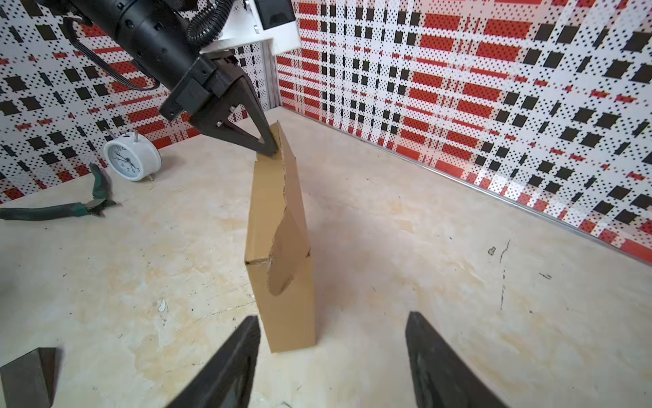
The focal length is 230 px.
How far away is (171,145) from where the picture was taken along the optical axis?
0.60 meters

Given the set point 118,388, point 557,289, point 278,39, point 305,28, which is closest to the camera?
point 278,39

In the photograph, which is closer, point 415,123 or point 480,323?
point 480,323

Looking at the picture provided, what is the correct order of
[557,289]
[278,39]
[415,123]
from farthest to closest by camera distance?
[415,123], [557,289], [278,39]

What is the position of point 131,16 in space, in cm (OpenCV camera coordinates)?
(-15.8, -13.6, 18.2)

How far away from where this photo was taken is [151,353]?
26.5cm

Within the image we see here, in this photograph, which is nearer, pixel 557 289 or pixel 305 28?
pixel 557 289

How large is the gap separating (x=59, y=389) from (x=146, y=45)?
13.21 inches

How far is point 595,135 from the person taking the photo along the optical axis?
39.5cm

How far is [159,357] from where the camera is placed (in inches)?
10.33

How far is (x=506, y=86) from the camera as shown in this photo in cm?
44.1

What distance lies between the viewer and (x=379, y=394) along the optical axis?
245mm

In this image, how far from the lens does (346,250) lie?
0.38 meters

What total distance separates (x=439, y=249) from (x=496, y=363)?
6.18 inches

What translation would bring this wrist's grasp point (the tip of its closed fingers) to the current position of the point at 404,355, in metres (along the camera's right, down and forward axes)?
(0.088, 0.123, 0.177)

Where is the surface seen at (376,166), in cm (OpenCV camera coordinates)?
(11.3, -7.5, 56.3)

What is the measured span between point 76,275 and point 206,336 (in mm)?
230

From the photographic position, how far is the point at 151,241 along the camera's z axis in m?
0.38

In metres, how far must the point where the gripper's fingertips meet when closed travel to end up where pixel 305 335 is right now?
0.18

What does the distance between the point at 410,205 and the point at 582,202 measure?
33.2 centimetres

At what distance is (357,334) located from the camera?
0.29 meters

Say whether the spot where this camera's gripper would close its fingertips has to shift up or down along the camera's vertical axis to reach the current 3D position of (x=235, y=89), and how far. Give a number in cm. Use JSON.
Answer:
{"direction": "up", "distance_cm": 15.0}

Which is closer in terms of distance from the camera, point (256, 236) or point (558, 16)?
point (256, 236)

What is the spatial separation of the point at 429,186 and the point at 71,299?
0.62 metres

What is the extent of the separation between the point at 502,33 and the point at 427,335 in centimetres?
53.5

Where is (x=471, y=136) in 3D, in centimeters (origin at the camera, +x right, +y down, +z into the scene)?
(32.4, -13.4, 52.5)

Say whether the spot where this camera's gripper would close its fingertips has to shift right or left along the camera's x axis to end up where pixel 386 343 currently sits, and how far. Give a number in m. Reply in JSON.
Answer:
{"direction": "right", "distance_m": 0.069}
